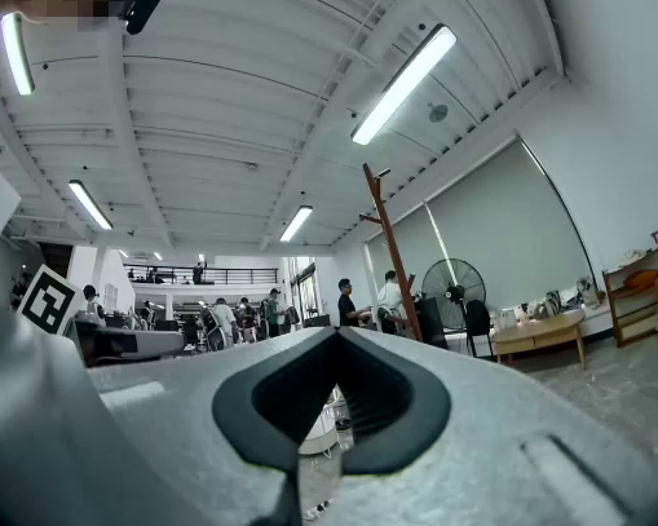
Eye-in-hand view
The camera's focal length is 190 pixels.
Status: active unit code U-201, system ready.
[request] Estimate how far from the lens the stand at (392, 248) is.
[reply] about 0.70 m
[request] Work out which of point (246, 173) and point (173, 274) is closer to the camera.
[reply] point (246, 173)
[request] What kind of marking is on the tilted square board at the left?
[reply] A blocky black-and-white marker pattern
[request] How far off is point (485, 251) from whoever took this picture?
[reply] about 2.22 m
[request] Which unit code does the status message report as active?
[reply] The active unit code is U-201.
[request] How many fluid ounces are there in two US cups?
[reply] 16 fluid ounces
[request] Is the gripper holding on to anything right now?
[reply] No, there doesn't seem to be anything held in the gripper.
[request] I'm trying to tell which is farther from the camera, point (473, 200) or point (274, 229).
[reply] point (274, 229)
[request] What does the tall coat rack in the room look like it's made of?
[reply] It looks like it's made of reddish-brown wood.
